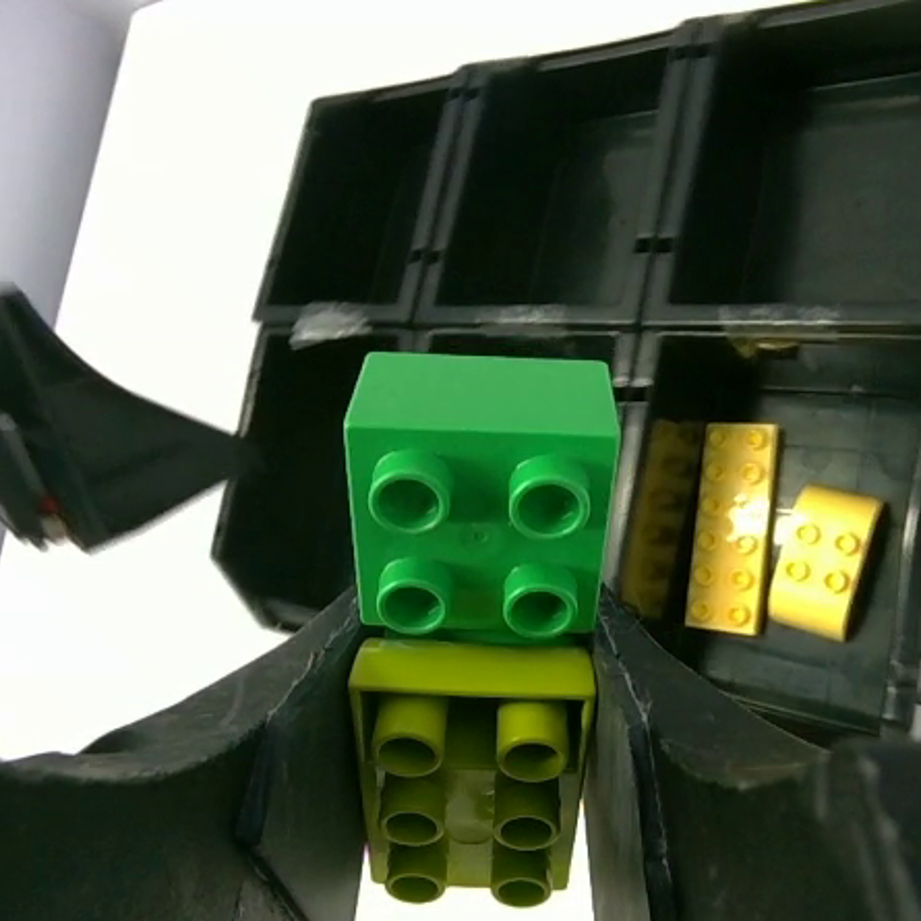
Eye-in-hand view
The green brick seen at (483,460) has a width of 3.2 cm.
